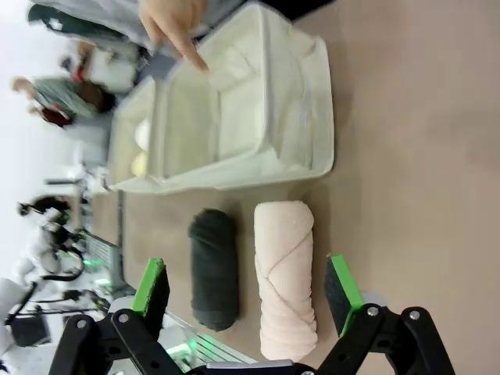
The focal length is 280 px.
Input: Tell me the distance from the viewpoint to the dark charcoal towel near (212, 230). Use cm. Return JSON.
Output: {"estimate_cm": 46.7}
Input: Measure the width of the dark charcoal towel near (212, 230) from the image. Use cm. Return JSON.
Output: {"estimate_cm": 7.9}
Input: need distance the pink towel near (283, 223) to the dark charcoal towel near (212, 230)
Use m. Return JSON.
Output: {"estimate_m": 0.164}
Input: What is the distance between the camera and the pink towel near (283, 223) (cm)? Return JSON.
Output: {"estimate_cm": 34.3}
